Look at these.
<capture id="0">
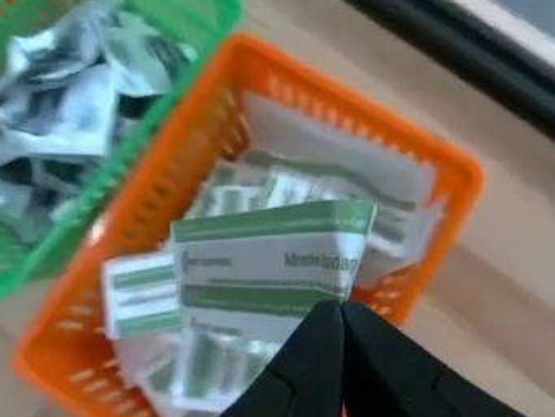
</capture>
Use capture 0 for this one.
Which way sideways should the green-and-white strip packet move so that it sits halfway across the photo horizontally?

right

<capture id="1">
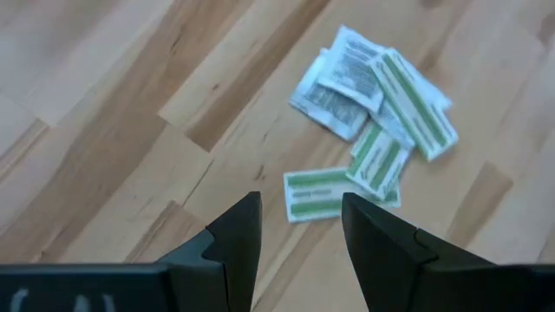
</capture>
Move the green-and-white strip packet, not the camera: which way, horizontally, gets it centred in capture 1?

left

